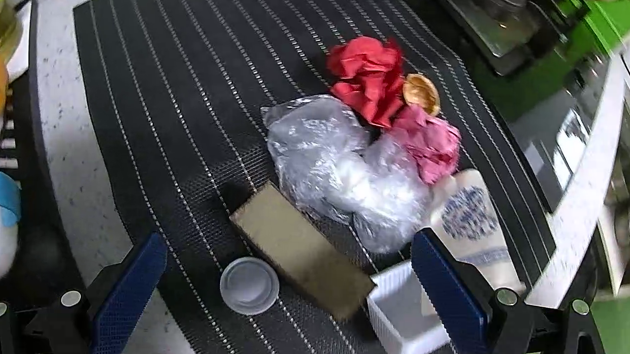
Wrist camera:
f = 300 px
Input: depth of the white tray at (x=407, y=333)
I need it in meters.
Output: 0.118m
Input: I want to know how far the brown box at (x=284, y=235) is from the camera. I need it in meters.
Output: 0.122m
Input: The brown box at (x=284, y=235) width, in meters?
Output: 0.023m
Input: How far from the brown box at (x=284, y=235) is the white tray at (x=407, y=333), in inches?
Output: 3.1in
